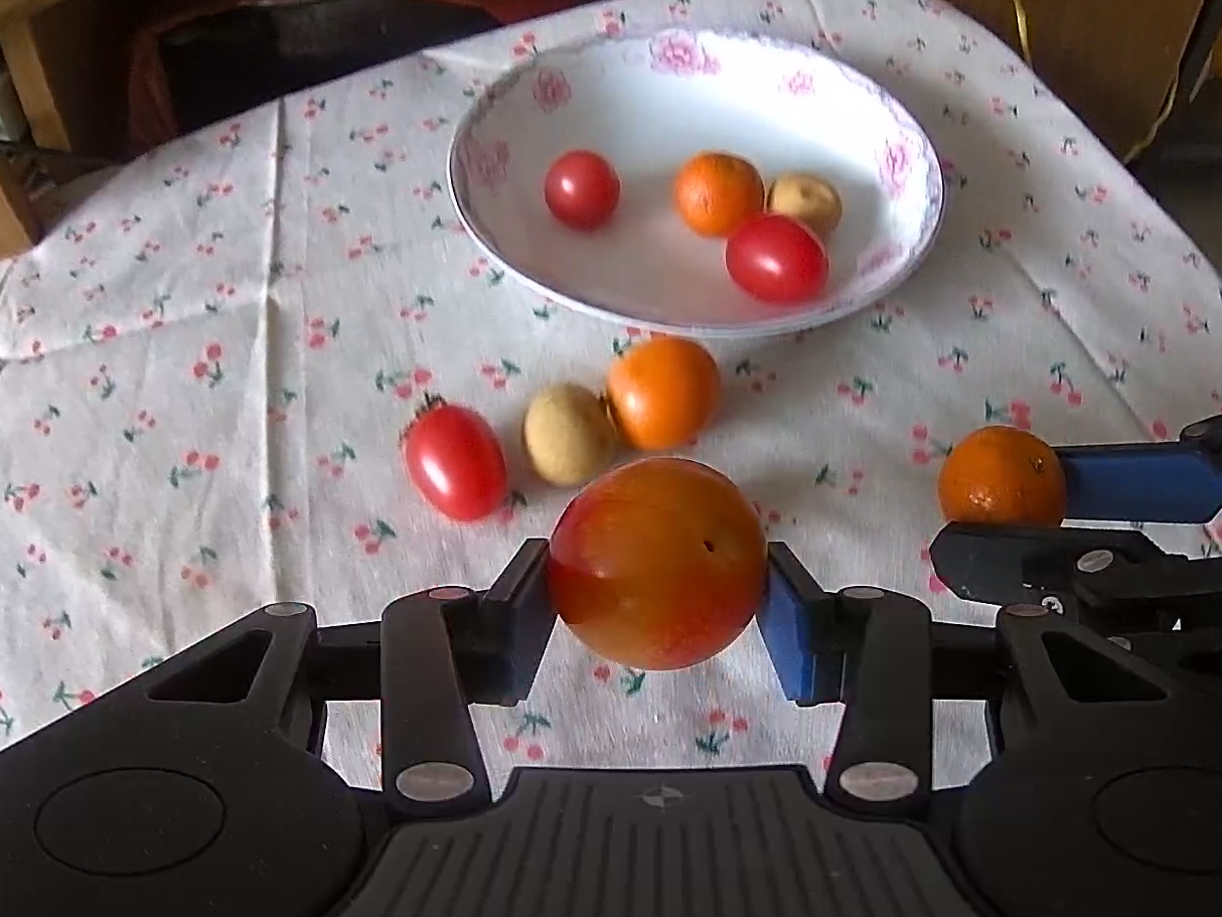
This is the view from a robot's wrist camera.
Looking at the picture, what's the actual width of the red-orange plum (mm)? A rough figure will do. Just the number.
38
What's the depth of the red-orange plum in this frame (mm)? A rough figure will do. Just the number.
118
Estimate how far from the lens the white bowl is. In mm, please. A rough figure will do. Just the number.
262
